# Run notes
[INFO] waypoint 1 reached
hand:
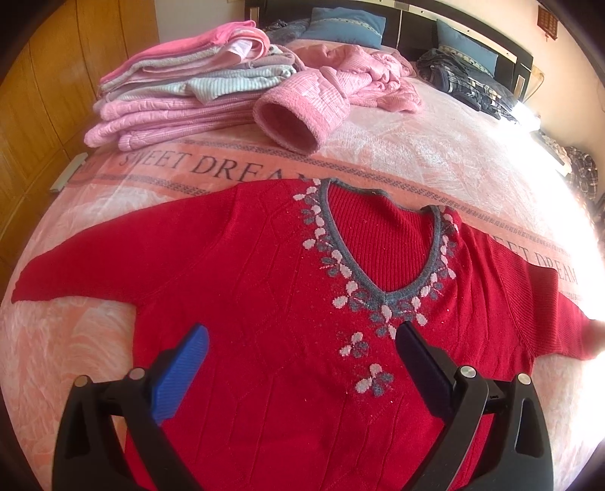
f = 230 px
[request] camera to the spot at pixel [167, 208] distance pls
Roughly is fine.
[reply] ~10 inches
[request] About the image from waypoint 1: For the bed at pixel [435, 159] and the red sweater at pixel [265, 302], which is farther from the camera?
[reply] the bed
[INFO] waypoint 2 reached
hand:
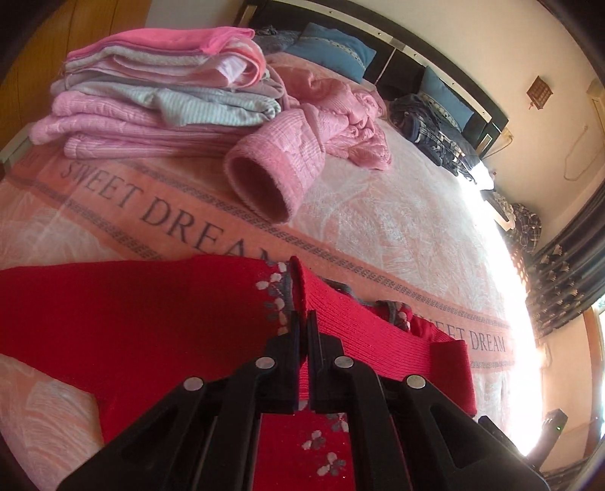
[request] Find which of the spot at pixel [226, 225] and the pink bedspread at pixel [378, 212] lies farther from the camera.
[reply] the pink bedspread at pixel [378, 212]
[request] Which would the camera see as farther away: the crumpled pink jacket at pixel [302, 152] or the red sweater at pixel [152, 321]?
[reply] the crumpled pink jacket
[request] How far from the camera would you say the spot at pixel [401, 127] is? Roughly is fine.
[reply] ~35 inches
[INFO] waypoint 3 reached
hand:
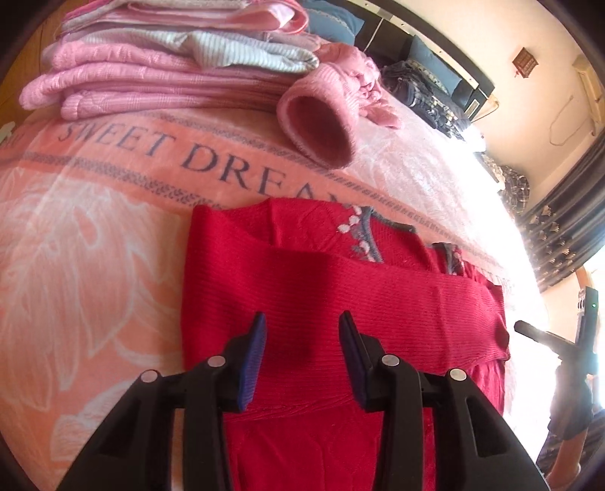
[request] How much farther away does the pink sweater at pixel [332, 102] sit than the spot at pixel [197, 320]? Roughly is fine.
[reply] ~3 inches
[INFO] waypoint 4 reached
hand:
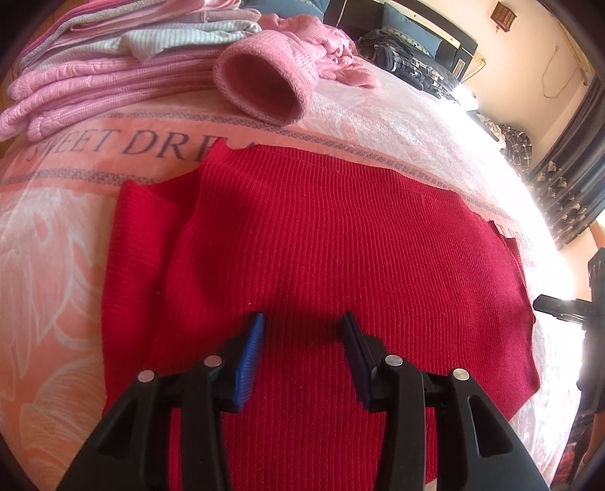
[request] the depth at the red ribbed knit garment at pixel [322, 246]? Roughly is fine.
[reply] ~6 inches
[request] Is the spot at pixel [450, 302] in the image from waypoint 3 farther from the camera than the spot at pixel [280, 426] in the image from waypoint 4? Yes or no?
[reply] yes
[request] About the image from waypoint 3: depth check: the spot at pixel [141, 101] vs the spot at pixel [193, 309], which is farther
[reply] the spot at pixel [141, 101]
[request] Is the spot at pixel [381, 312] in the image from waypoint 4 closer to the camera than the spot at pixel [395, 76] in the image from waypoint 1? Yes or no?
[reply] yes
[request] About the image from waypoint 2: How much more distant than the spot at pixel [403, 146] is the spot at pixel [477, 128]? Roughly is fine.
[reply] ~12 inches
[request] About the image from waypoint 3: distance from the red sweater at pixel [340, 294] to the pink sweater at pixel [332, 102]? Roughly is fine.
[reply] ~8 inches
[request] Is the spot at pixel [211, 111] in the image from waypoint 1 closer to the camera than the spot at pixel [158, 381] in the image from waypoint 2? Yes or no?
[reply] no
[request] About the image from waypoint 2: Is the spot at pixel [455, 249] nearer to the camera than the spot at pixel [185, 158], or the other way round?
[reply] the spot at pixel [185, 158]
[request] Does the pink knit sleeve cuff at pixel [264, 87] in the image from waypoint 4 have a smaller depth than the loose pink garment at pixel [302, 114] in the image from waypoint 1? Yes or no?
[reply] yes
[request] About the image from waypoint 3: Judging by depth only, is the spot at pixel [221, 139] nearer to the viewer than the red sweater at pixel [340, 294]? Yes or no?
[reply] no
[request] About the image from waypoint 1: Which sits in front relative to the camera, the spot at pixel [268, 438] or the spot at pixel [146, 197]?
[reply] the spot at pixel [268, 438]
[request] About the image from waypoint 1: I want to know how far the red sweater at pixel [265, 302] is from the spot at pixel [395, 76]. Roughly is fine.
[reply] ~28 inches
